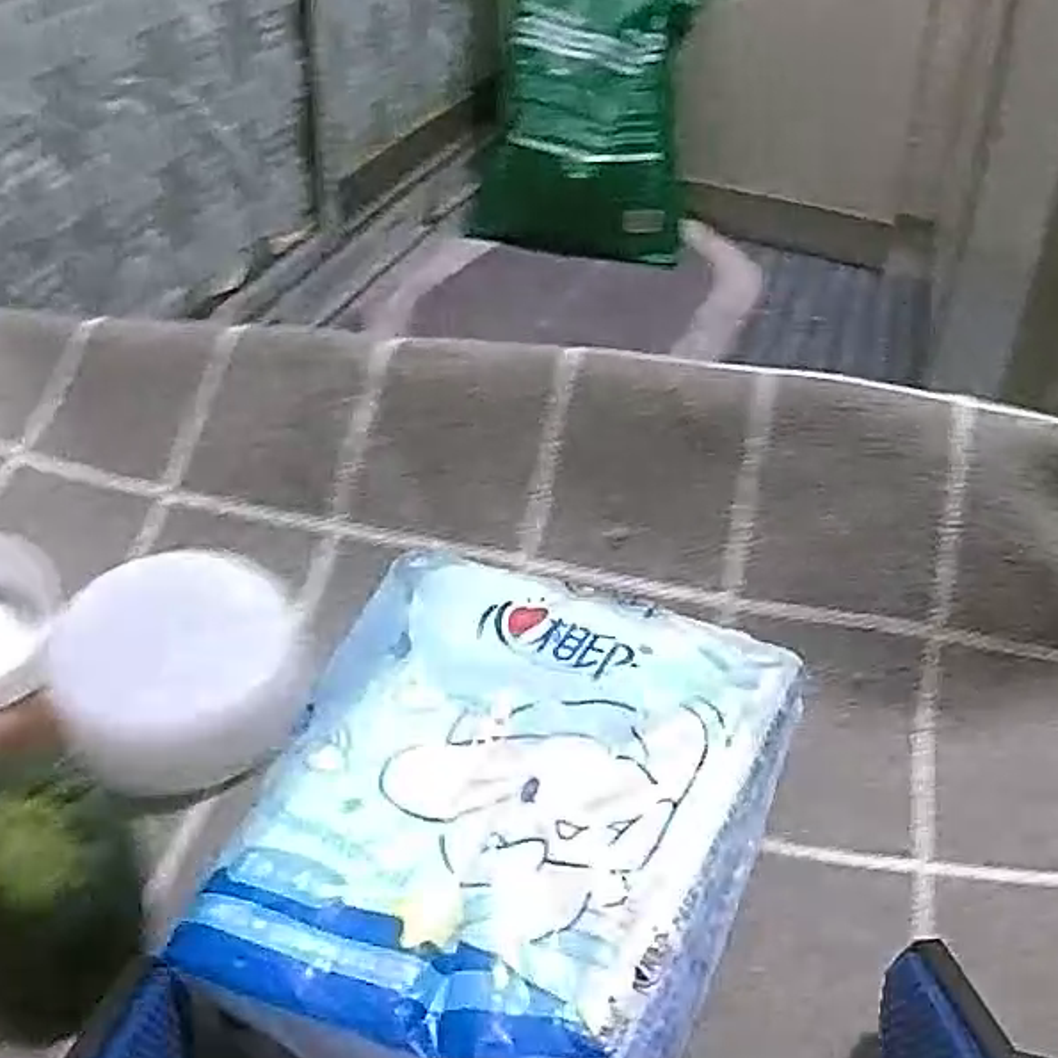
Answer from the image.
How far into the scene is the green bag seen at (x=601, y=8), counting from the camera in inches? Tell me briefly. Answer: Along the camera's viewing axis, the green bag seen at (x=601, y=8) is 44.2 inches out.
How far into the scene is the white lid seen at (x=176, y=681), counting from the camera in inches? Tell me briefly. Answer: Along the camera's viewing axis, the white lid seen at (x=176, y=681) is 5.7 inches out.
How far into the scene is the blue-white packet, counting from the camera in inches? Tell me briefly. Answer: Along the camera's viewing axis, the blue-white packet is 4.3 inches out.
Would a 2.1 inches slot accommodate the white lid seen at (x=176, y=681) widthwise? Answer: yes
